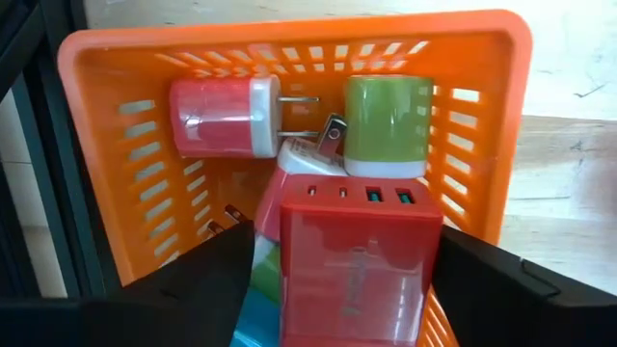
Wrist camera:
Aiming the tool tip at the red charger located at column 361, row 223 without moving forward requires 0 cm to the right and 2 cm up.
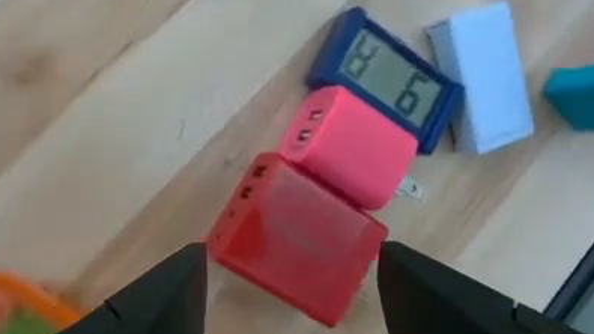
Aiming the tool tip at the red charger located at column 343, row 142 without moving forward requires 2 cm to the right and 1 cm up.
